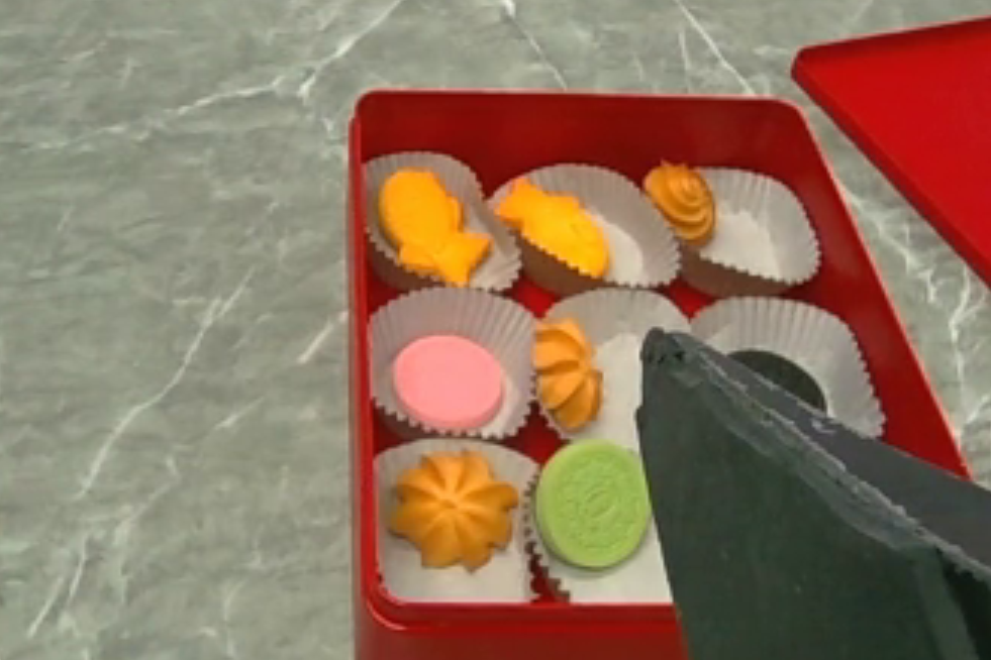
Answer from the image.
1. Is the box located at (653, 643) left or right of the gripper, and by how much? Answer in millimeters.
right by 98
2. Moving forward 100mm along where it's aimed, does the hand stay short of the box located at (653, 643)? Reply YES or NO.
NO
